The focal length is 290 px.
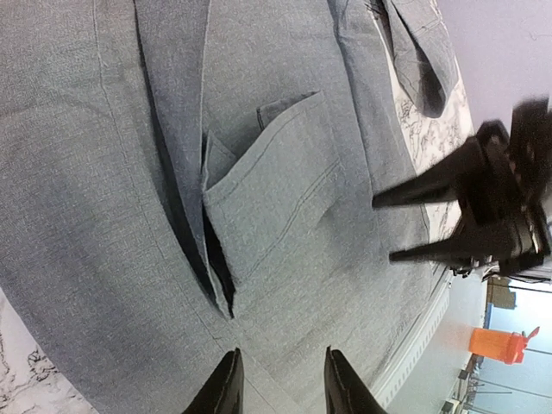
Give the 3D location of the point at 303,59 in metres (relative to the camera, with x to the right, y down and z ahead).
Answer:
(0.015, -0.108, 0.185)

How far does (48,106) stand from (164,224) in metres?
0.079

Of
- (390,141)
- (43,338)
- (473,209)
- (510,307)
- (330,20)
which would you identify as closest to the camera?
(43,338)

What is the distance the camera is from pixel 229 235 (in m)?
0.146

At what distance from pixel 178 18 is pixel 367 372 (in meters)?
0.318

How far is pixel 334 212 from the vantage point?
0.686 ft

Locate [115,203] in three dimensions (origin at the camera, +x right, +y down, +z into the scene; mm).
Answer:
(-75, -4, 116)

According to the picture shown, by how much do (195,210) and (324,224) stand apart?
0.101m

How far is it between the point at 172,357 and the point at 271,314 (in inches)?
2.67

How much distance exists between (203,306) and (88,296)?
0.060 meters

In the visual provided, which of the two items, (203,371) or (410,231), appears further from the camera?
(410,231)

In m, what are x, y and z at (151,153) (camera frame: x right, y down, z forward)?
(-0.061, -0.028, 0.126)

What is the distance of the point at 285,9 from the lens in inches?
6.84

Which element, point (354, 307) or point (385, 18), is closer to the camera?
point (354, 307)

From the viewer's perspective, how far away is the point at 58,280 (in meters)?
0.099

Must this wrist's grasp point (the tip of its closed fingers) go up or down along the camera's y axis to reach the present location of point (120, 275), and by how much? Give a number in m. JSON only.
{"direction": "up", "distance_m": 0.024}

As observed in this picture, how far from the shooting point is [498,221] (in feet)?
0.472

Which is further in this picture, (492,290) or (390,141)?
(492,290)

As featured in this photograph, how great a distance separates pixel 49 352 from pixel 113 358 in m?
0.033

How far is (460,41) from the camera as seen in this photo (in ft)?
1.469

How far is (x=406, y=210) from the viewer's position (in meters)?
0.285

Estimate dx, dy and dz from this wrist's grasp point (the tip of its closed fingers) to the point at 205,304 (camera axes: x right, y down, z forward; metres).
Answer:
(-0.041, -0.005, 0.053)

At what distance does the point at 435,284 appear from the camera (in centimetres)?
37.1

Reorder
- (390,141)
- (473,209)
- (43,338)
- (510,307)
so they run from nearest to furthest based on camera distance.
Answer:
1. (43,338)
2. (473,209)
3. (390,141)
4. (510,307)

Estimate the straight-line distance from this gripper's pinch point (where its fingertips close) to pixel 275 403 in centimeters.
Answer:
12.0

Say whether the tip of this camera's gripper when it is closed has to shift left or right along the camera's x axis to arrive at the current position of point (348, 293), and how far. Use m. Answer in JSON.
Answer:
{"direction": "right", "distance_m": 0.053}

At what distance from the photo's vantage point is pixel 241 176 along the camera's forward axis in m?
0.146
